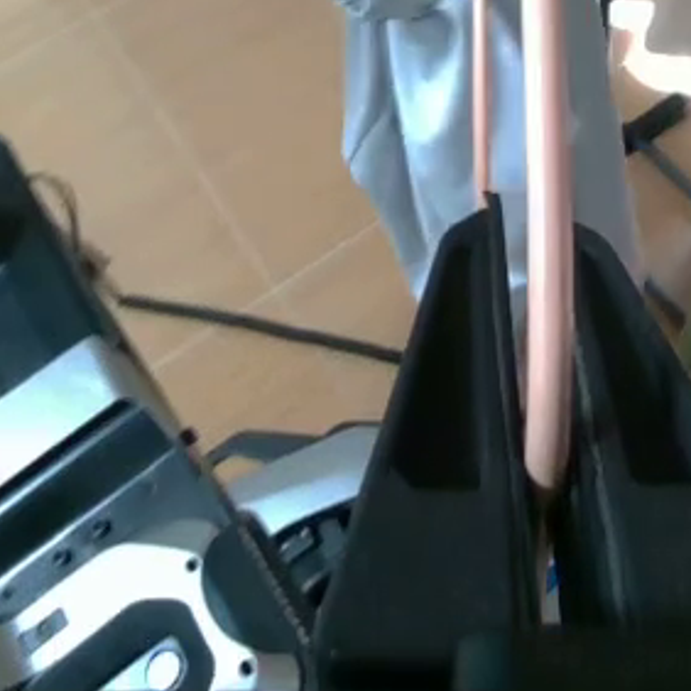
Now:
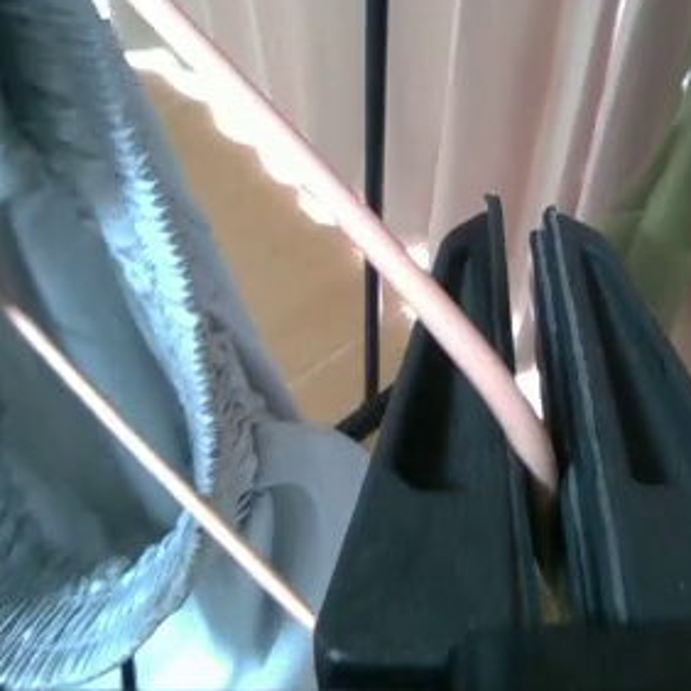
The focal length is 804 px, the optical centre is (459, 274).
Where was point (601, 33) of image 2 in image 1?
out of view
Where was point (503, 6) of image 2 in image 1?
out of view
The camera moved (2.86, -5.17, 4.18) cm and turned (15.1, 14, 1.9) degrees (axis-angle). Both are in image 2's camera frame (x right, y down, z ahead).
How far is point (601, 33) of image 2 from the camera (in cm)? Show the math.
Match in image 1: out of view, so can't triangulate
Depth by eye ≈ 82.4 cm
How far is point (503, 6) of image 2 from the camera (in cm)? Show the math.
Match in image 1: out of view, so can't triangulate
Depth by eye ≈ 85.3 cm
